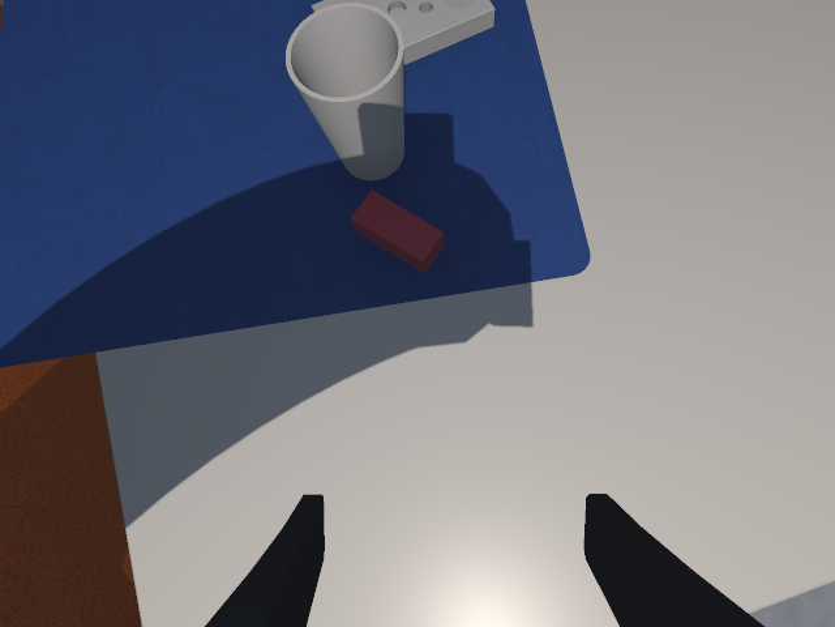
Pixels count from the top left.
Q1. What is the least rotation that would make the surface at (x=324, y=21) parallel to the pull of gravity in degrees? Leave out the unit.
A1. 7

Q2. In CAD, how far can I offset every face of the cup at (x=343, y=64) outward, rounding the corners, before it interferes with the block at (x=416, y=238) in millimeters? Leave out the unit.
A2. 19

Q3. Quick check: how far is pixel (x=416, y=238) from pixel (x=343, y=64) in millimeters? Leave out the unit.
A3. 124

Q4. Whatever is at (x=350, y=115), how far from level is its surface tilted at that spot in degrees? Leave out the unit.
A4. 84

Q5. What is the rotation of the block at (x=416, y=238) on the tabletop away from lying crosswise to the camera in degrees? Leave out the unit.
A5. 34

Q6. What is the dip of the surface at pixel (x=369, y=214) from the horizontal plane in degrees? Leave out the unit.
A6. 0

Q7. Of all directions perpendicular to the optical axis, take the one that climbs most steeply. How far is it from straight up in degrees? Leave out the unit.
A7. 74

